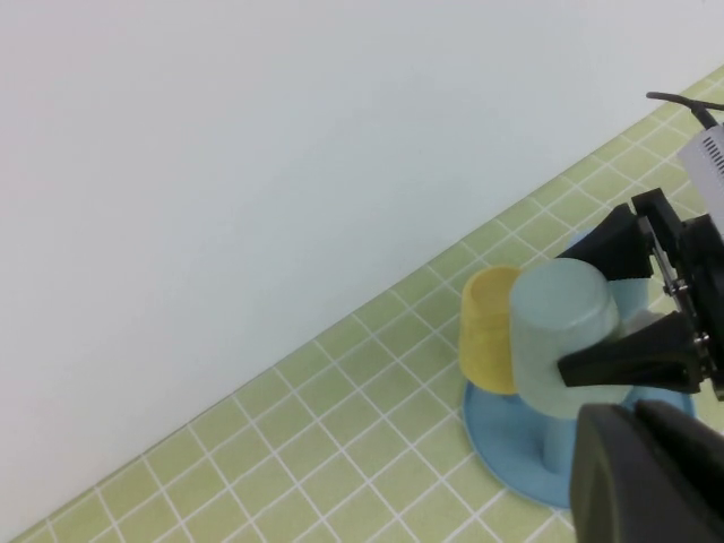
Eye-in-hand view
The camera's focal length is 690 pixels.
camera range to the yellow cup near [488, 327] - 49.1 centimeters
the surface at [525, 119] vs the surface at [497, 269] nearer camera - the surface at [497, 269]
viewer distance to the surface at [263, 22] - 42.6 centimeters
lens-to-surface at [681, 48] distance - 73.0 centimeters
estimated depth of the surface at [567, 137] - 70.2 centimeters
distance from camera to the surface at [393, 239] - 63.4 centimeters
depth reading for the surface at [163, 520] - 56.6 centimeters
